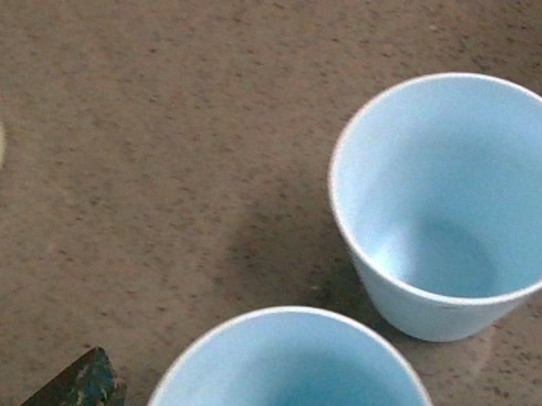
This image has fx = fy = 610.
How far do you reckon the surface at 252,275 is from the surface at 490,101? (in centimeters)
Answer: approx 12.1 centimeters
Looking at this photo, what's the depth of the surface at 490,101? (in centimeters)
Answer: Close to 19.1 centimeters.
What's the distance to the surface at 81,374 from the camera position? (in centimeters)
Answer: Approximately 8.8 centimeters.
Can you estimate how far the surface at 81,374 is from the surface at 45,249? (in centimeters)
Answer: They're about 20.6 centimeters apart.
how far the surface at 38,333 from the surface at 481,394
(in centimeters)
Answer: Around 18.3 centimeters.
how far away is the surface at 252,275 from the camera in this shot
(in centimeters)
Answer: 25.9 centimeters.
